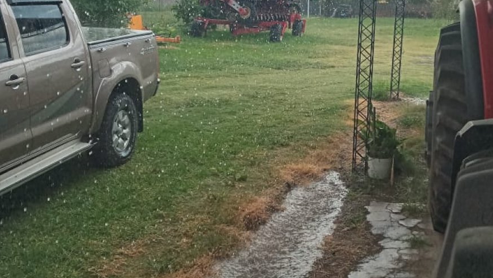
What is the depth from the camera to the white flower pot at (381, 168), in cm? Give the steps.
Edges: (367, 167), (392, 167)
Real span parallel to the image plane ≈ 25.1 cm
Span in pixels = 392 - 367 = 25 px
Focal length ≈ 580 px
Depth = focal length · real span / span in pixels = 580 · 25.1 / 25 = 582.3 cm
